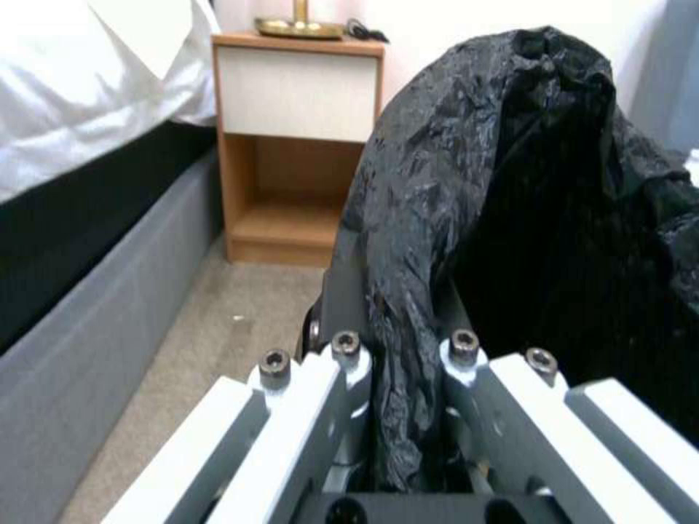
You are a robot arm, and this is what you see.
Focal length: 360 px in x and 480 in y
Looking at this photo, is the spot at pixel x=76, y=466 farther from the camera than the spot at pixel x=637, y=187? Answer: Yes.
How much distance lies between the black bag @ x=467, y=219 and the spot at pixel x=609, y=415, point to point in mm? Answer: 57 millimeters.
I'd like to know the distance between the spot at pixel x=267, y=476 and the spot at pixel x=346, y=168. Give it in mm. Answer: 1172 millimeters.
